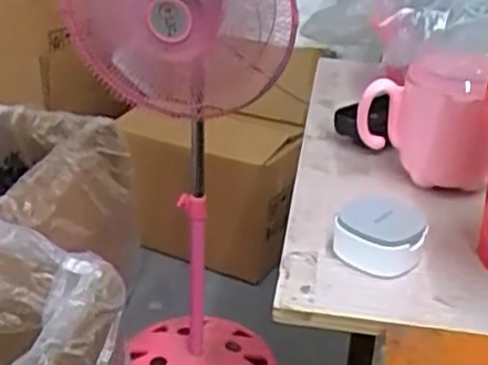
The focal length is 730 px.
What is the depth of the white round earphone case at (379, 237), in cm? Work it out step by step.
Edges: (332, 233), (427, 233)
Actual size: about 6.2 cm
Size in the image = 427 - 332 = 95 px
Depth = focal length * actual size / size in the image = 730 * 6.2 / 95 = 47.6 cm
